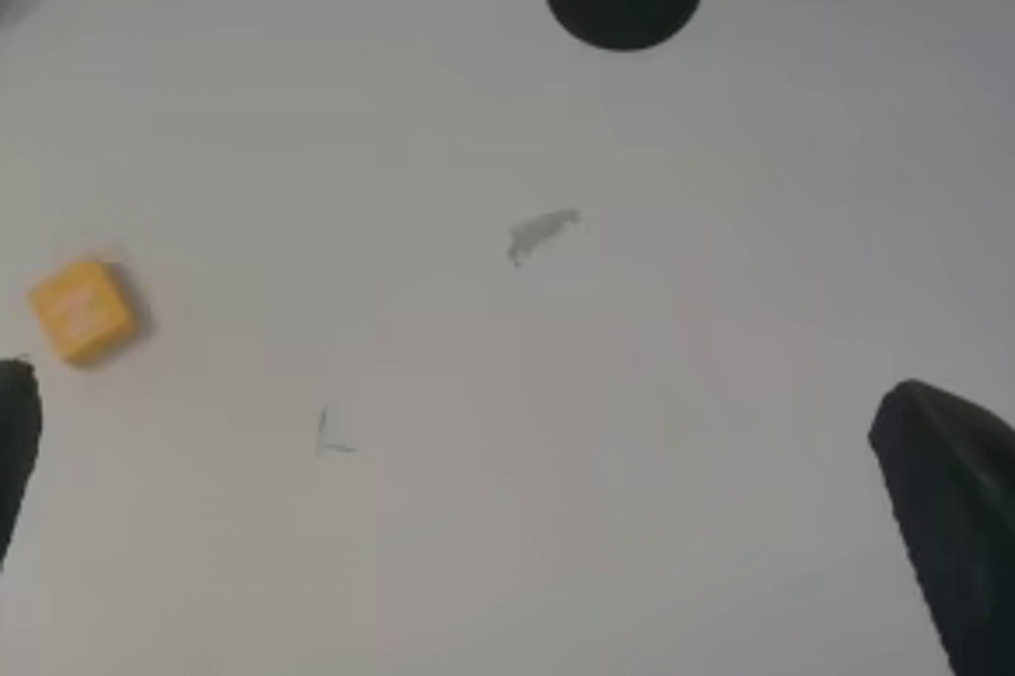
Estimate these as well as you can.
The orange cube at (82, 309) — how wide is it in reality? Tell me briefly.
That'd be about 1.3in.
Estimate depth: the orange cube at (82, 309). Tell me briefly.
It's 15.9in away.
